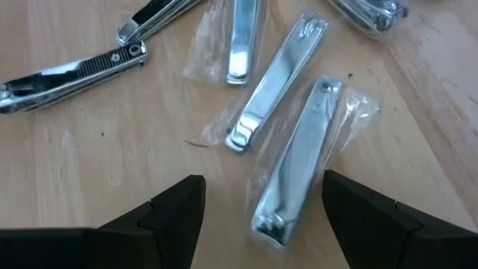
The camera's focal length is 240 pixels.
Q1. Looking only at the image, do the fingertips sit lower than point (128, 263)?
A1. No.

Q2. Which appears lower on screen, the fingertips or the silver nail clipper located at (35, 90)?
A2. The fingertips.

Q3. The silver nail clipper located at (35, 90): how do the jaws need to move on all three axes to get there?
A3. Left: 109 mm, up: 37 mm and forward: 18 mm.

